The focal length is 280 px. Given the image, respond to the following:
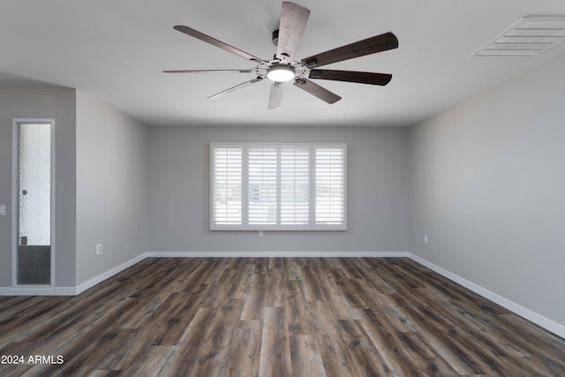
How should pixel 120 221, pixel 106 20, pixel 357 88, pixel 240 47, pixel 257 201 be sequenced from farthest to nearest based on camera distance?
pixel 257 201, pixel 120 221, pixel 357 88, pixel 240 47, pixel 106 20

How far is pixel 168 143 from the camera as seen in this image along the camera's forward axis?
16.9 ft

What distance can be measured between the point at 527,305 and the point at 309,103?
127 inches

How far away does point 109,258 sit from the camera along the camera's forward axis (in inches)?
156

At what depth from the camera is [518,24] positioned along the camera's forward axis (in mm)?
1994

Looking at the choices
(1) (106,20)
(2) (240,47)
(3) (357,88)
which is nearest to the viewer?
(1) (106,20)

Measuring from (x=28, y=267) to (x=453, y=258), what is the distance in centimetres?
540

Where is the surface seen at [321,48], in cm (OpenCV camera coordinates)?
(33, -118, 234)

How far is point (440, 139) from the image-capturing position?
4.17 metres

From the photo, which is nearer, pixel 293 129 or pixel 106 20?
pixel 106 20

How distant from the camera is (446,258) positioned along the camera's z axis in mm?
4012

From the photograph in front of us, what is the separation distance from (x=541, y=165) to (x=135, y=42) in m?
3.74

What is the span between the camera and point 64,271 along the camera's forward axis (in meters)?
3.29

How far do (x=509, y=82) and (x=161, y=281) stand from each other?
474cm

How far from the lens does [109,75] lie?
9.50ft

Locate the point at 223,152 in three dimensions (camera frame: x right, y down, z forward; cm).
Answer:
(-107, -66, 508)

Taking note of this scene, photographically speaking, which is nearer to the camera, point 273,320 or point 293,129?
point 273,320

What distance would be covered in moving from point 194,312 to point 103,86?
8.93ft

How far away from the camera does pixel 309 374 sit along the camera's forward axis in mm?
1870

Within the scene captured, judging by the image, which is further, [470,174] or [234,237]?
[234,237]

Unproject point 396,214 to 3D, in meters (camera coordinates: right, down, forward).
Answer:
(2.12, 0.48, 5.18)

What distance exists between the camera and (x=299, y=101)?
3.68m

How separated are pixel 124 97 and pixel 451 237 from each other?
15.7ft
